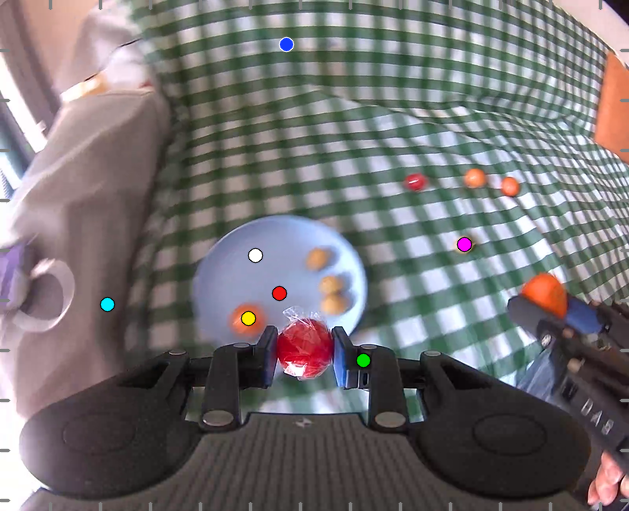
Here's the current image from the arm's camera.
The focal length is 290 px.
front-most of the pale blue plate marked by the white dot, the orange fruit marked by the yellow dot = The orange fruit
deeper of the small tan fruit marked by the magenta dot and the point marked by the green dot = The small tan fruit marked by the magenta dot
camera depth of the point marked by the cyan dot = 25.7 centimetres
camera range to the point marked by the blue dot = 46.8 centimetres
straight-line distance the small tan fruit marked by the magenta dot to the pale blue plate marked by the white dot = 29.2 centimetres
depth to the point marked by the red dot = 34.7 centimetres
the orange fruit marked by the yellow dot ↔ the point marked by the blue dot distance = 52.4 centimetres
